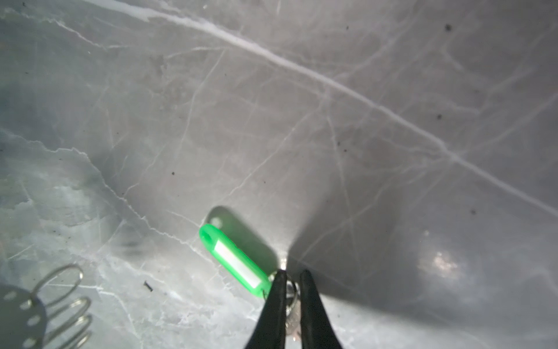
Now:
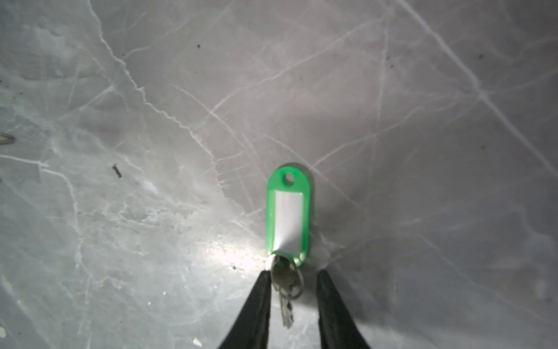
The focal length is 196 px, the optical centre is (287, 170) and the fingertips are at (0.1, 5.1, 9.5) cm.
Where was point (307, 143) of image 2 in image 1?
[288, 239]
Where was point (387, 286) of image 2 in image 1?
out of view
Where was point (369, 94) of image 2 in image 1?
[332, 182]
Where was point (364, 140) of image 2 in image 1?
[341, 226]
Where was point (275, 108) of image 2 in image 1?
[251, 213]
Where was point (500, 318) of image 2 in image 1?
out of view
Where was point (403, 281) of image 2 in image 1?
out of view
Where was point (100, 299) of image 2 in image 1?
out of view
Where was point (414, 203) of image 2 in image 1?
[413, 280]
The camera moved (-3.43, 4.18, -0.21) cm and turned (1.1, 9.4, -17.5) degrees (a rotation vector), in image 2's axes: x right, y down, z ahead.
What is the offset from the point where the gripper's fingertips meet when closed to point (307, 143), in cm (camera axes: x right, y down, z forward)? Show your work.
Match in image 1: (288, 239)
Lens distortion: small
Corrected for the turn = (288, 239) rotated by (-1.1, -9.4, 17.5) degrees = (234, 237)
Disparity in y = 237 - 143 = 94 px
Pixels from centre = 237 - 170 = 67 px
Depth = (focal length × move down - pixels from centre × move ahead) / disparity = (196 × 4.18 - 67 × (-0.21)) / 94 = (819.28 - (-14.07)) / 94 = 833.35 / 94 = 8.9 cm
Right of the camera = (x - centre x) × depth / focal length = (307 - 287) × 8.9 / 196 = 0.9 cm
Down from the camera = (y - centre y) × depth / focal length = (143 - 170) × 8.9 / 196 = -1.2 cm
Offset = (right, down, depth) - fingertips = (0.9, -1.2, 8.9) - (0.1, 5.1, 9.5) = (0.8, -6.3, -0.6) cm
Between the fingers? no
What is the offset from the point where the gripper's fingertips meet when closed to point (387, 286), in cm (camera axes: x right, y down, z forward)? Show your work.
Match in image 1: out of view, so can't triangulate
Estimated depth ≈ 9.3 cm
Right of the camera ≈ 4.7 cm
Down from the camera ≈ 5.2 cm
Offset = (right, down, depth) - fingertips = (4.7, 5.2, 9.3) - (0.1, 5.1, 9.5) = (4.6, 0.1, -0.2) cm
Between the fingers? maybe
